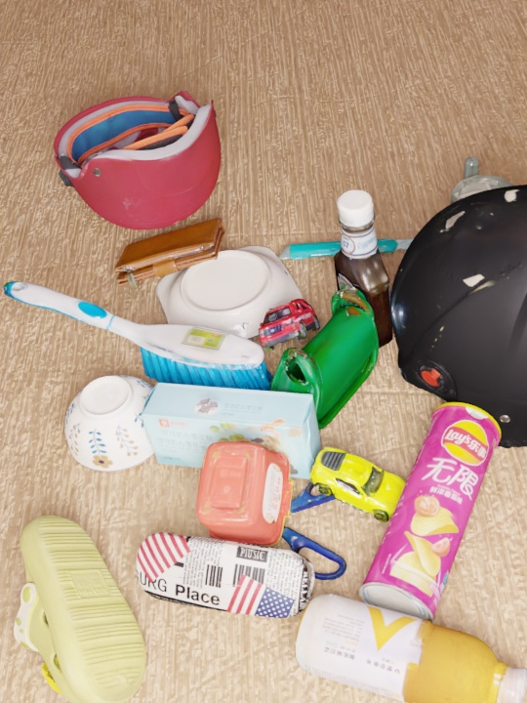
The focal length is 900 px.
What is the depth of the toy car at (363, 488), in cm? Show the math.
Edge pixels: (314, 461), (398, 503)
Actual span across the line of sight: about 9.1 cm
Span in the image = sqrt((398 - 314)^2 + (503 - 461)^2) = 94 px
Distance from the camera = focal length * actual span / span in the image = 900 * 9.1 / 94 = 87.1 cm
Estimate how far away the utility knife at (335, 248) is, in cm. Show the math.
Edge pixels: (280, 252), (410, 243)
Actual span across the line of sight: about 16.5 cm
Span in the image = sqrt((410 - 280)^2 + (252 - 243)^2) = 130 px
Distance from the camera = focal length * actual span / span in the image = 900 * 16.5 / 130 = 114.2 cm
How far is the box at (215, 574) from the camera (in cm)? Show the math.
Edge pixels: (136, 562), (312, 589)
Actual span across the line of sight: about 16.0 cm
Span in the image = sqrt((312 - 136)^2 + (589 - 562)^2) = 178 px
Distance from the camera = focal length * actual span / span in the image = 900 * 16.0 / 178 = 80.9 cm
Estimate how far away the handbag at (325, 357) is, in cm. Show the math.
Edge pixels: (359, 291), (275, 391)
Actual span across the line of sight: about 13.8 cm
Span in the image = sqrt((359 - 275)^2 + (391 - 291)^2) = 131 px
Distance from the camera = focal length * actual span / span in the image = 900 * 13.8 / 131 = 94.8 cm
